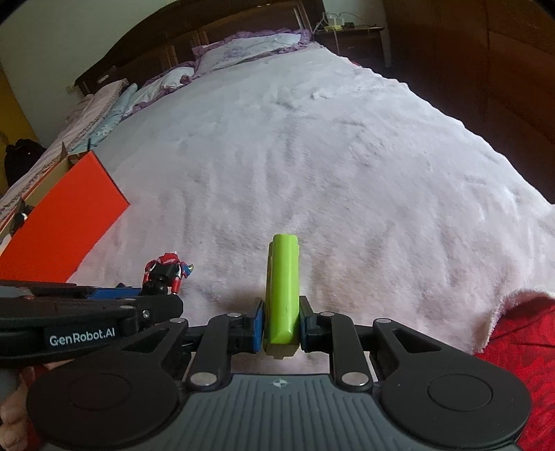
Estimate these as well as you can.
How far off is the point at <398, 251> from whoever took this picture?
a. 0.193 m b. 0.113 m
a. 0.193 m
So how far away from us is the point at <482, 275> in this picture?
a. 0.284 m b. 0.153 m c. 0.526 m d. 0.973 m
b. 0.153 m
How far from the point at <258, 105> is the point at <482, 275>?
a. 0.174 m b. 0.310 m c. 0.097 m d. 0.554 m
d. 0.554 m
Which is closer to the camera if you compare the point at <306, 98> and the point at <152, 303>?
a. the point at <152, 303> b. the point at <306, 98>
a. the point at <152, 303>
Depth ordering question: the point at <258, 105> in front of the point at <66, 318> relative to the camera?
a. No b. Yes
a. No
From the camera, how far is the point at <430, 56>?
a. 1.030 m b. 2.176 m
a. 1.030 m
